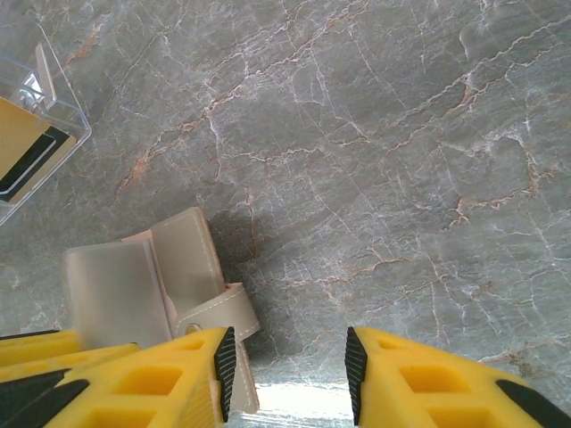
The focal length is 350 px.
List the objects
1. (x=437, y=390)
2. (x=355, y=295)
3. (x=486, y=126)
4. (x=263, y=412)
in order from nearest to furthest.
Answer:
(x=437, y=390) → (x=486, y=126) → (x=355, y=295) → (x=263, y=412)

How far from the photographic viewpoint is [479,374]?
0.211 ft

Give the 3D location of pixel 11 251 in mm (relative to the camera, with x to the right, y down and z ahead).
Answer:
(-226, 33, 281)

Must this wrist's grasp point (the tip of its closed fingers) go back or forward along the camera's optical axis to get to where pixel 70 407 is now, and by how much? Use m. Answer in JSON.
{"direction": "back", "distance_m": 0.038}

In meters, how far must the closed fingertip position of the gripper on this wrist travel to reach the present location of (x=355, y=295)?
0.092

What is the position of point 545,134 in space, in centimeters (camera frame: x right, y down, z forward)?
(10.9, -3.3, 14.7)

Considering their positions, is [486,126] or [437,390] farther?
[486,126]

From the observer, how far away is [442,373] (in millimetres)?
68

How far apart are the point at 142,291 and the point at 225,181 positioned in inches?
2.96

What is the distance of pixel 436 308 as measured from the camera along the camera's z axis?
16.4 cm

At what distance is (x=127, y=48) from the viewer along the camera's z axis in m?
0.231

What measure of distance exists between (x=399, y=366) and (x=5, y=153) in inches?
11.23

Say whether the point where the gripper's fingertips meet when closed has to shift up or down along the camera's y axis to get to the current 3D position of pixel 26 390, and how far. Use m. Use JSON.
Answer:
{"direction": "down", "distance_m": 0.022}

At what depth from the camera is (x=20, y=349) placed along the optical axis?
6.06 inches

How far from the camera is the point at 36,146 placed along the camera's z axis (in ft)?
0.789

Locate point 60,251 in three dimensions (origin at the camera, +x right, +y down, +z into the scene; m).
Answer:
(-0.172, 0.031, 0.260)

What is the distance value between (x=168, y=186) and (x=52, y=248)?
4.72 inches

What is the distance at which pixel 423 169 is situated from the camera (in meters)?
0.165

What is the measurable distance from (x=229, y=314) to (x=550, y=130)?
15.8 cm

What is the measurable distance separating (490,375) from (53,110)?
0.999 feet

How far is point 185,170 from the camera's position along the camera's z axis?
216mm

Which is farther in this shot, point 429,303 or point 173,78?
point 173,78

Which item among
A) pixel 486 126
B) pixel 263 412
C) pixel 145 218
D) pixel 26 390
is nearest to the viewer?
pixel 26 390

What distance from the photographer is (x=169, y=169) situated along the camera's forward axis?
0.220m

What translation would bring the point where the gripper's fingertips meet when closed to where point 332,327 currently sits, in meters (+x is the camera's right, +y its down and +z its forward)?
(0.022, 0.026, 0.090)

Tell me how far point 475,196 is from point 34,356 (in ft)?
0.691

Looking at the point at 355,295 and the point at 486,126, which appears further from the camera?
the point at 355,295
